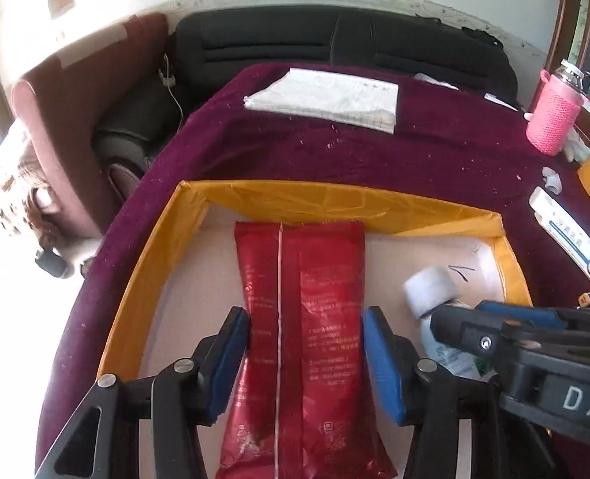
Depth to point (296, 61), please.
Point (296, 61) sits about 41.5 in away.

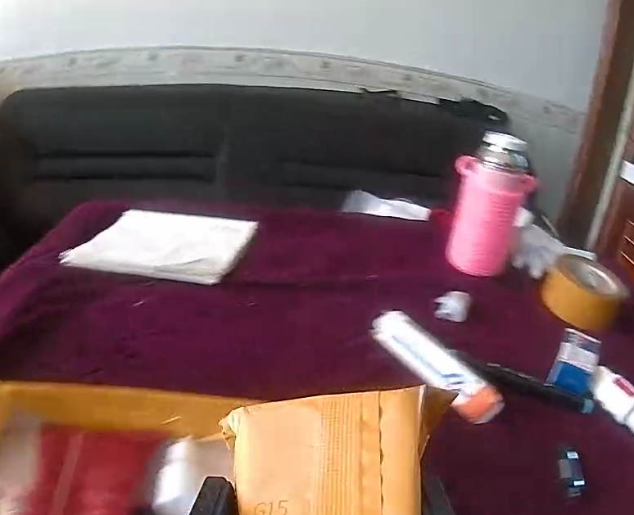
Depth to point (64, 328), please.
Point (64, 328) sits about 16.5 in away.

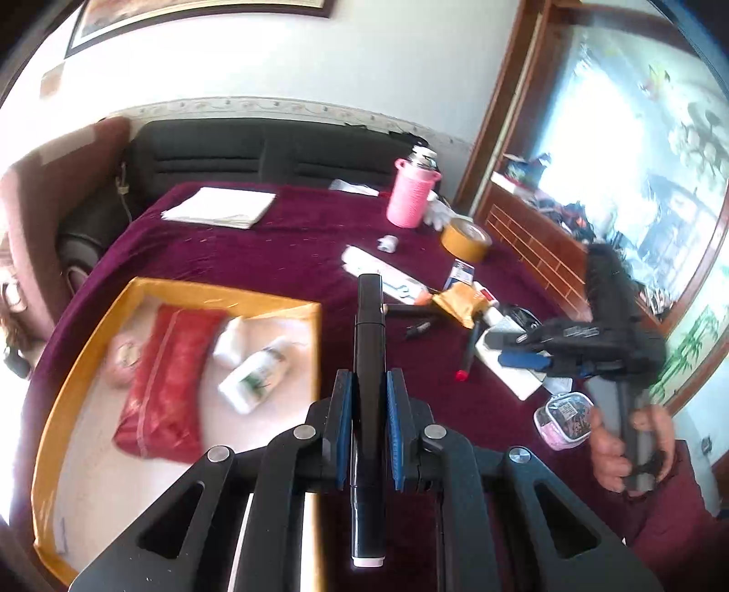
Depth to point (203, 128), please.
Point (203, 128) sits about 41.3 in away.

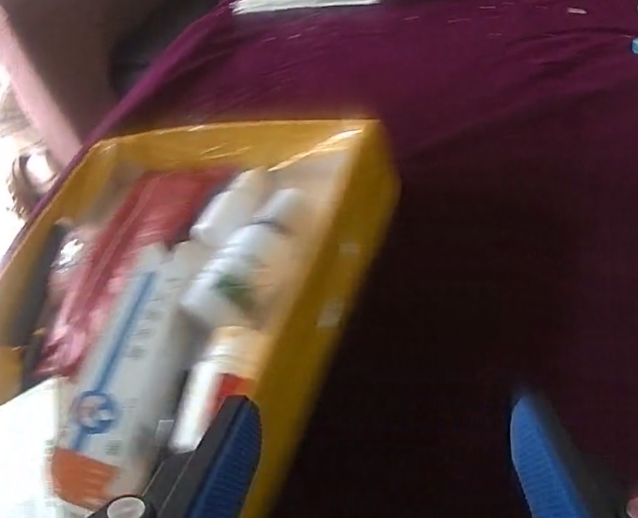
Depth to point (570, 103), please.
Point (570, 103) sits about 10.8 in away.

